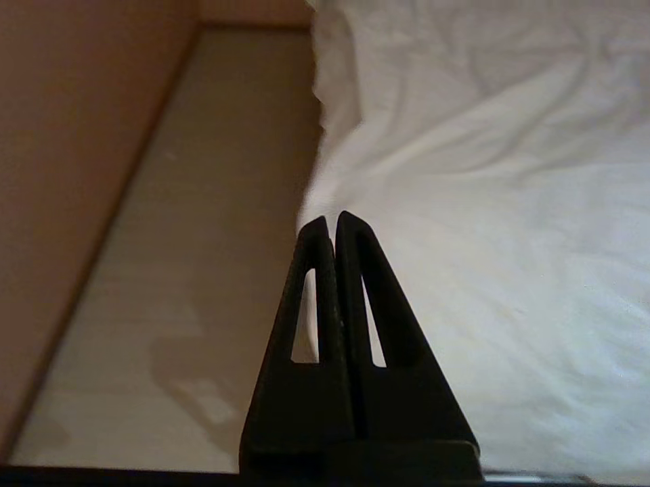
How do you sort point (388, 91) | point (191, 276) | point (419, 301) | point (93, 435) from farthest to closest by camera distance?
1. point (191, 276)
2. point (93, 435)
3. point (388, 91)
4. point (419, 301)

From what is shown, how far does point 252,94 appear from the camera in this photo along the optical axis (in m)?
1.78

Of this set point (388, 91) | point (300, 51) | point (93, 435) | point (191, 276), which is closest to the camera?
point (388, 91)

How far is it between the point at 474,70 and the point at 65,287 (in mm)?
1007

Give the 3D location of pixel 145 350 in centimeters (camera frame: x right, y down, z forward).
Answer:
(-42.4, 25.4, 100.6)

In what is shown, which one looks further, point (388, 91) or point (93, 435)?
point (93, 435)

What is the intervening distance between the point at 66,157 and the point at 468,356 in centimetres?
97.4

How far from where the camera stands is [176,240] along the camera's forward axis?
4.069ft

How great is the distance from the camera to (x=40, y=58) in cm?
88.8

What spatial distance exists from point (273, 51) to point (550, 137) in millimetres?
1670

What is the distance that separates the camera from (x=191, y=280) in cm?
115.1

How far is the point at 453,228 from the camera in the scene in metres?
0.56

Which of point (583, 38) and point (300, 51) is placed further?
point (300, 51)

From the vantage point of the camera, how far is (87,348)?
997 mm

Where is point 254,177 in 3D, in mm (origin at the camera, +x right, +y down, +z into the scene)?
(-236, -216, 1441)

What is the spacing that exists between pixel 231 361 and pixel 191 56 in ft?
5.00

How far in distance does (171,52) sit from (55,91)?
0.91 metres

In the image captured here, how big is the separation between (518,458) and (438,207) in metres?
0.38

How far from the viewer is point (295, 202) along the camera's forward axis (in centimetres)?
137.2

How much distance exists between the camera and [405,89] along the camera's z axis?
2.349 ft

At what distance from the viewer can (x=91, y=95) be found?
1.11 m

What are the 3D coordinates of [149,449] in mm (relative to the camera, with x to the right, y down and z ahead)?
(-359, 421, 864)

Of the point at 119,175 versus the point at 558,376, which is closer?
the point at 558,376
